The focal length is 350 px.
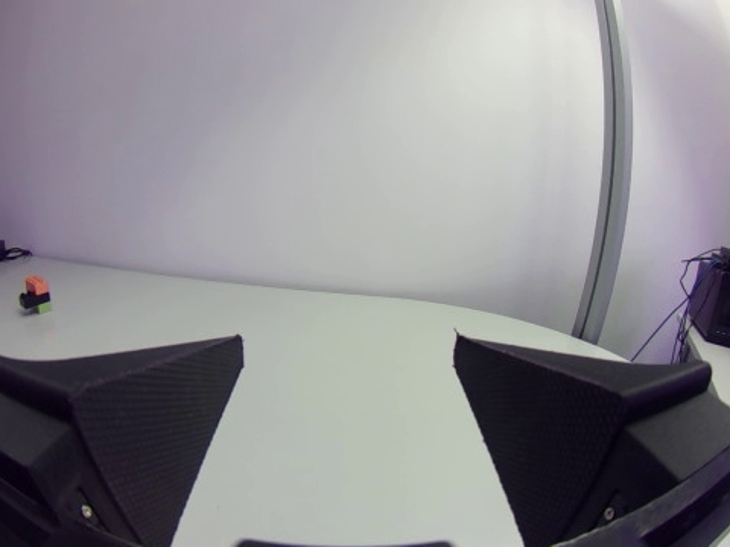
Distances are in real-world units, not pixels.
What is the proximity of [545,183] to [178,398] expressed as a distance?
90.5 cm

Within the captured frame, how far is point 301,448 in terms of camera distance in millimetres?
302

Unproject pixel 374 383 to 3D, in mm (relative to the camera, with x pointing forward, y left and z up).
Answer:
(438, -13, -144)

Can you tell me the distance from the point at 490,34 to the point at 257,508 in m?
0.982

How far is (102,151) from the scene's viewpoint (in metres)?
0.671

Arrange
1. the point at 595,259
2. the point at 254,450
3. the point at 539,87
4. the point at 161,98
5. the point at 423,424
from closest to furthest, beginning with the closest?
the point at 254,450 < the point at 423,424 < the point at 595,259 < the point at 161,98 < the point at 539,87

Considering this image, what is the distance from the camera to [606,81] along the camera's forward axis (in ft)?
1.661

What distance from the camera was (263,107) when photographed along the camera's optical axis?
68.8cm

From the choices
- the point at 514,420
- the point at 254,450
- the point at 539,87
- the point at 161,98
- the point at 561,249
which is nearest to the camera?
the point at 514,420

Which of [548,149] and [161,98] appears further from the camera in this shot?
[548,149]

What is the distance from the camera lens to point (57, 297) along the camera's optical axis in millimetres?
506

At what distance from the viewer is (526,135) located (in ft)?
2.438

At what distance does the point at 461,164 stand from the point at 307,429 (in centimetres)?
65.4

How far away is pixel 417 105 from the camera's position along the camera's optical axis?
71.1 cm

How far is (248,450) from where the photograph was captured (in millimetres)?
286

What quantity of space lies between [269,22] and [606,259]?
0.905m

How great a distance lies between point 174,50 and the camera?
623 millimetres

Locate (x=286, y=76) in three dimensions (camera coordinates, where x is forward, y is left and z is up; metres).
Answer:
(0.672, 0.174, 0.440)

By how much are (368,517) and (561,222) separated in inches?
33.13

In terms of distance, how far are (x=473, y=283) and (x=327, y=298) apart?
362 mm

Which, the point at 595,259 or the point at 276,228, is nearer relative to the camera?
the point at 595,259

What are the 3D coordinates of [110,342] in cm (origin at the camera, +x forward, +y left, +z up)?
(41.3, 38.2, -11.0)

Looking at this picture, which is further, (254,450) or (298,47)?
(298,47)
